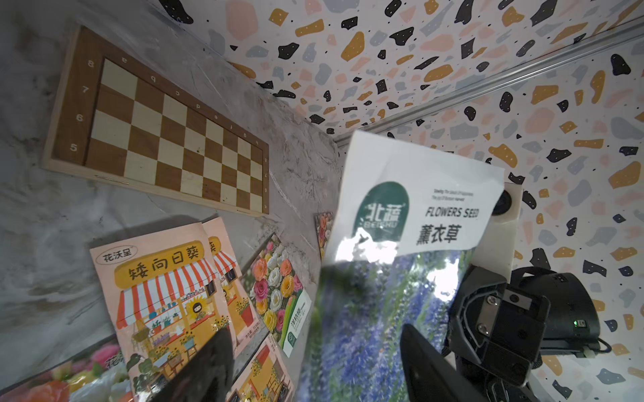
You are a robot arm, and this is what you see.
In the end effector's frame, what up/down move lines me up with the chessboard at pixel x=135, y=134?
You'd move 0.049 meters up.

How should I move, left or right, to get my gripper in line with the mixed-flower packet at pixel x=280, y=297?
Left, that's it.

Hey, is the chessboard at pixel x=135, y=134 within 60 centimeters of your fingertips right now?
Yes

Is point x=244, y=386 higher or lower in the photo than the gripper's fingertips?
In the photo, point x=244, y=386 appears lower than the gripper's fingertips.

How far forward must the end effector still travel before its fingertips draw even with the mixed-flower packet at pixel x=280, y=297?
Something like 0.229 meters.

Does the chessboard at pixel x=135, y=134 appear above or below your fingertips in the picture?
The chessboard at pixel x=135, y=134 appears above the fingertips in the picture.

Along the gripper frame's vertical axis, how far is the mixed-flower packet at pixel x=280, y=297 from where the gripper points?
You'd move 0.224 meters down.

